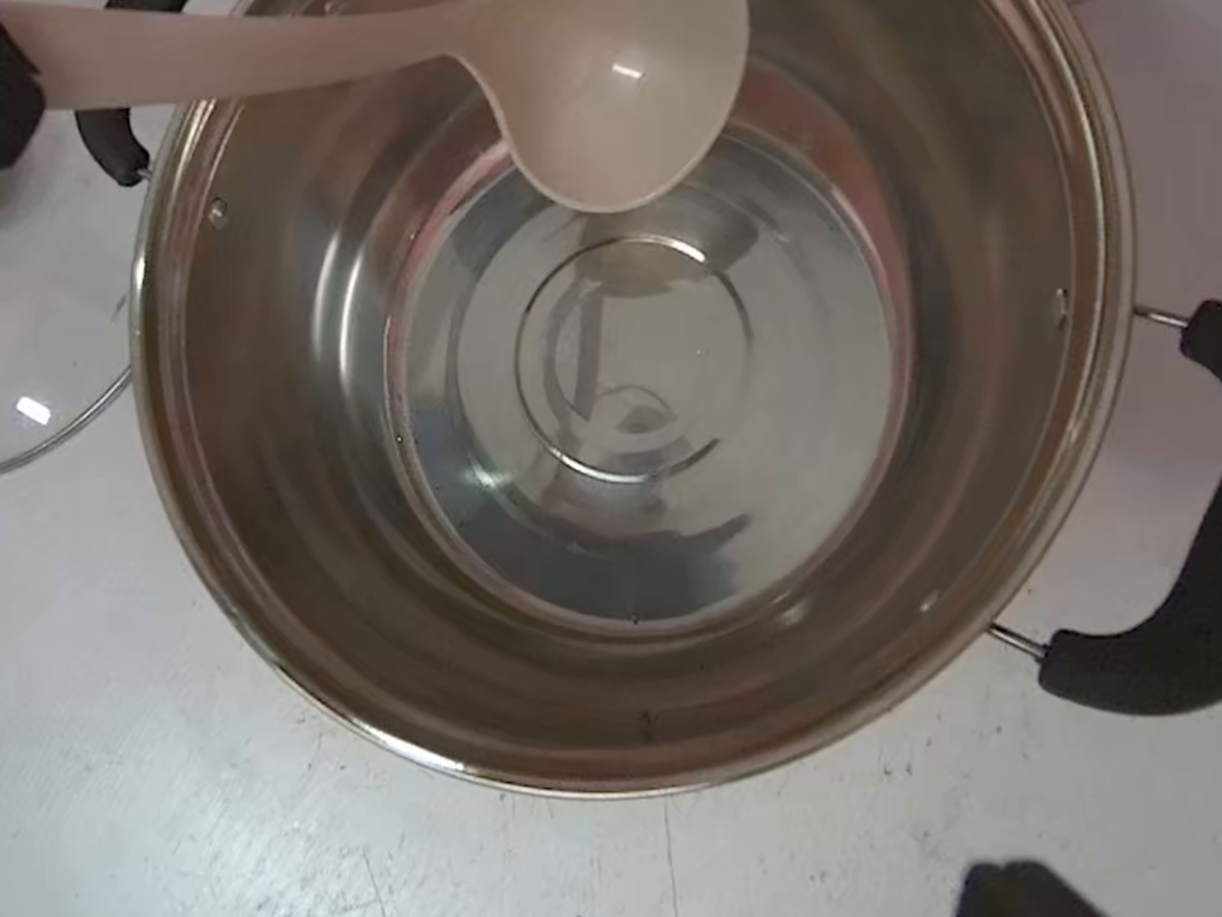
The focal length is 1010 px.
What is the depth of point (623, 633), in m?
0.349
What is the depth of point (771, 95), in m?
0.355
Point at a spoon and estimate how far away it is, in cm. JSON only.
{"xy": [604, 44], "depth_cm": 32.9}
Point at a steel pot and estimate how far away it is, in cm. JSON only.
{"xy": [604, 495], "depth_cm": 37.0}
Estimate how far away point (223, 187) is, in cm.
32.9
